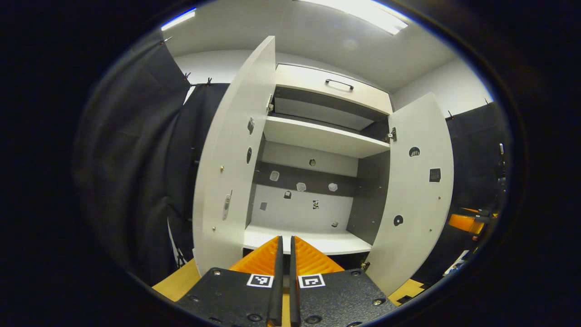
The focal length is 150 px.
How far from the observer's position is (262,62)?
21.5 cm

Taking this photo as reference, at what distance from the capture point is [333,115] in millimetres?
626

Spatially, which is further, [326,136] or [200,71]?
[200,71]

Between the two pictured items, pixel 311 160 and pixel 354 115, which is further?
pixel 311 160

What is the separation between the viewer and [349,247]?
44.3cm

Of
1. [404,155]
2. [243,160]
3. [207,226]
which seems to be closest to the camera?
[207,226]

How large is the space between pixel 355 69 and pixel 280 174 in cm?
175.5

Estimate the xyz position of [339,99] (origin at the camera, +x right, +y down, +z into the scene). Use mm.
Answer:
(189, -282, 467)

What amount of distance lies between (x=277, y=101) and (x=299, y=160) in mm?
346

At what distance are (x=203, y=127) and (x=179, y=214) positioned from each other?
0.633 m

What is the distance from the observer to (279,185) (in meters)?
0.719

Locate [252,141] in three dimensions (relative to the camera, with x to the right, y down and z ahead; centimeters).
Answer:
(-8.8, -6.7, 33.3)

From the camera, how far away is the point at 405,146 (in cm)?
36.9

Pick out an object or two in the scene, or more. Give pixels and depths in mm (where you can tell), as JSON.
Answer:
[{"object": "open shoe cabinet", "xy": [317, 136], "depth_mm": 519}, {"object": "dark handle", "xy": [339, 83], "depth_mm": 459}, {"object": "white floor board", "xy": [313, 240]}]

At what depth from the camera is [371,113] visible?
49.8 centimetres

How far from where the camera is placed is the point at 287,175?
72.3 cm

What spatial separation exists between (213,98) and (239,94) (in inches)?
33.27

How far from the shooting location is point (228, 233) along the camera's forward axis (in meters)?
0.241
